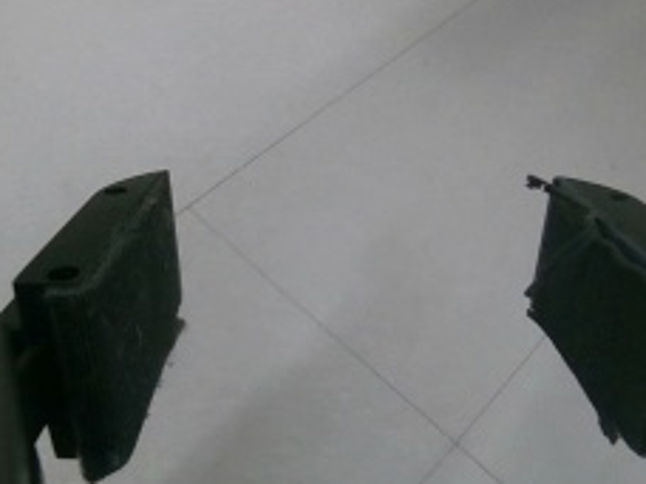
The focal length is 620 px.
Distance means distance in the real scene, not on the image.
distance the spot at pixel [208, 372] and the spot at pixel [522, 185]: ~10.3cm
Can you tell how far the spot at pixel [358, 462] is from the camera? ~13.2cm
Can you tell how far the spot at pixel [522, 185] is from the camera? ~17.8cm
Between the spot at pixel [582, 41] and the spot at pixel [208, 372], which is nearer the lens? the spot at pixel [208, 372]
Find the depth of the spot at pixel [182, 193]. ~17.1cm
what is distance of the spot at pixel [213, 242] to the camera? ~16.3cm
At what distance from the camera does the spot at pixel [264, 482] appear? ~12.9cm
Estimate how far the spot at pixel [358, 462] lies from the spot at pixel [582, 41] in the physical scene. ~16.6cm
